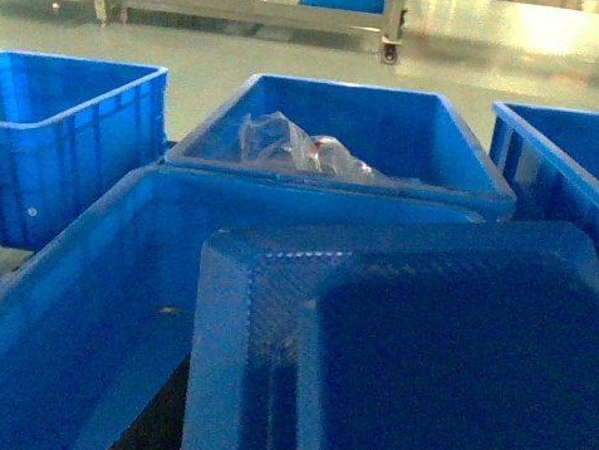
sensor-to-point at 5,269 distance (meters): 0.597
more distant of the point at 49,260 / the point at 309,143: point at 309,143
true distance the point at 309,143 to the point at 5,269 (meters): 0.415
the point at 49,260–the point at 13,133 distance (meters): 0.299
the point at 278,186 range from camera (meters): 0.473
